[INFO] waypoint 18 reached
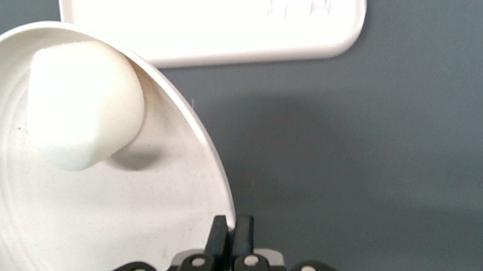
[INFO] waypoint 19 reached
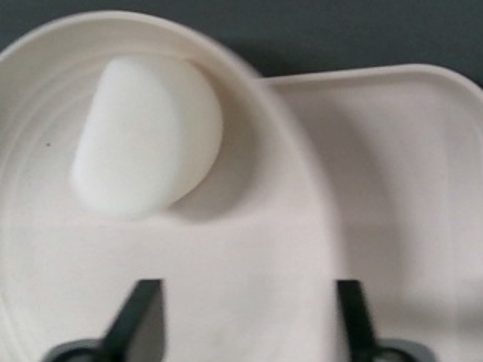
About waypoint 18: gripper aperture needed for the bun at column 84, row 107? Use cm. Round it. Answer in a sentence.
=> The physical width of the bun at column 84, row 107 comes out to 6 cm.
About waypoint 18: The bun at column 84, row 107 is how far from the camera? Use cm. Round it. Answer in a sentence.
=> The camera's distance to the bun at column 84, row 107 comes out to 18 cm.
